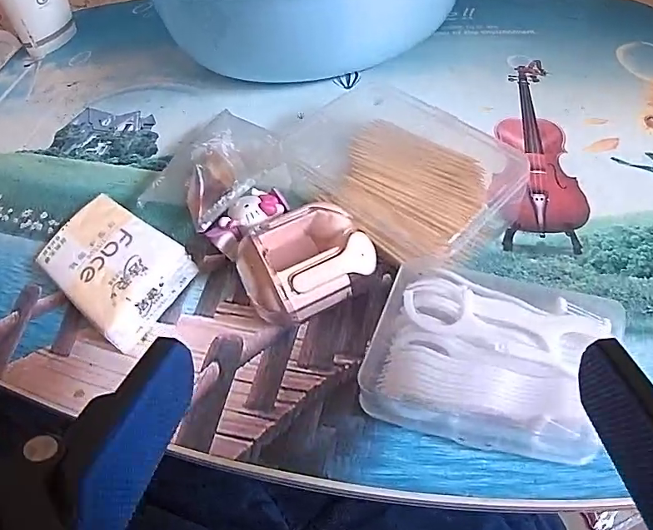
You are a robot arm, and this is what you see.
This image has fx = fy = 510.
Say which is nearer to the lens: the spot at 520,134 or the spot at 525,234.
The spot at 525,234
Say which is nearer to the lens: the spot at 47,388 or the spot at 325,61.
The spot at 47,388
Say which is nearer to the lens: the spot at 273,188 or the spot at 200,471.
The spot at 200,471
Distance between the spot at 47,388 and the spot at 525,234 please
21 centimeters
